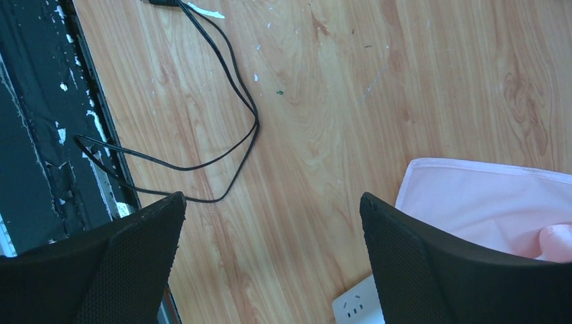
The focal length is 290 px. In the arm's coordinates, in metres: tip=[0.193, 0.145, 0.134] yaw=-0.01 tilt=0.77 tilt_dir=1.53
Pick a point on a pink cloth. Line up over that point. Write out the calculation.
Pink cloth: at (497, 204)
Going straight down, the gripper lands at: (272, 168)
Offset right in the image ≈ 0.210 m
Offset up in the image ≈ -0.031 m
Image right, in the arm's axes = (cos(yaw), sin(yaw)) = (cos(-0.01), sin(-0.01)) = (1.000, -0.010)
Image up, in the arm's axes = (-sin(yaw), cos(yaw)) = (0.010, 1.000)
Move = offset right × image right + offset up × image up = 0.210 × (1.000, -0.010) + (-0.031) × (0.010, 1.000) = (0.210, -0.033) m
Target = tip + move = (0.193, 0.145) + (0.210, -0.033) = (0.403, 0.112) m
Distance to move = √(0.210² + (-0.033)²) = 0.213 m
Lined up before the move (within 0.02 m)? 0.213 ≥ 0.02, so no
